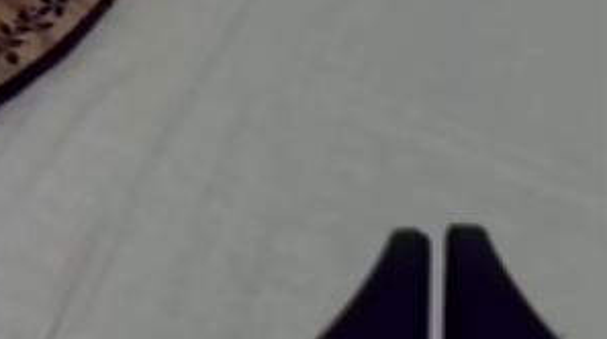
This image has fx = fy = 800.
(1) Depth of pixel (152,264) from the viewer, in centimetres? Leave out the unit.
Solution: 29.1
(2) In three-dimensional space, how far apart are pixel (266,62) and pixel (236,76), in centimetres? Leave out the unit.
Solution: 1.7
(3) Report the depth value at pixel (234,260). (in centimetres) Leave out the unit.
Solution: 29.5
